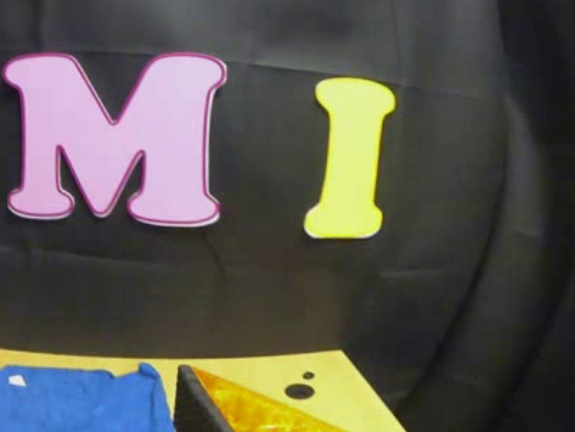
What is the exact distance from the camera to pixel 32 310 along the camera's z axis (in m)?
0.76

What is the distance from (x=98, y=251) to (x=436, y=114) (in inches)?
29.22

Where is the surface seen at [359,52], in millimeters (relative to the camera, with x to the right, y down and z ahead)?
(163, -331, 832)

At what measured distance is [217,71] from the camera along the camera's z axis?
73.4 centimetres

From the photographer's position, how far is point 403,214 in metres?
0.94

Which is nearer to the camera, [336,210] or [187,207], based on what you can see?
[187,207]

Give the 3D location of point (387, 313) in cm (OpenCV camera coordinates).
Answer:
(24.1, 23.5, 99.7)

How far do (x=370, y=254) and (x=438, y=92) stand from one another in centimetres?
39.0

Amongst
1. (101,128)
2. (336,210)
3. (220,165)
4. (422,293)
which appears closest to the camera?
(101,128)

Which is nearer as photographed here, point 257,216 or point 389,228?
point 257,216

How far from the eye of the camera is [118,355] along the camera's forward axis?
837 millimetres

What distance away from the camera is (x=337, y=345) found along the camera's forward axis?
982 millimetres

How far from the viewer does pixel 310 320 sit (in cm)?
93.8

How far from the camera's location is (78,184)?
0.71 metres

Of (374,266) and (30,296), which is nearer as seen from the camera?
(30,296)

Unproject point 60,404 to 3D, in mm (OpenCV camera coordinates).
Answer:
(-331, 362, 634)

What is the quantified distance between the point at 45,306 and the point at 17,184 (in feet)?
0.90

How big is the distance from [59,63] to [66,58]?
0.02m

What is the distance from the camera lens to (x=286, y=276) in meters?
0.88

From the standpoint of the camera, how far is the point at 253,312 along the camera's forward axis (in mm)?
888

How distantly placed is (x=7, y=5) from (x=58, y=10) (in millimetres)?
93

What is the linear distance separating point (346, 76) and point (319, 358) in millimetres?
629

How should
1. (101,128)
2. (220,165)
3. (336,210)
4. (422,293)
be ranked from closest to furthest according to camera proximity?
(101,128) → (220,165) → (336,210) → (422,293)
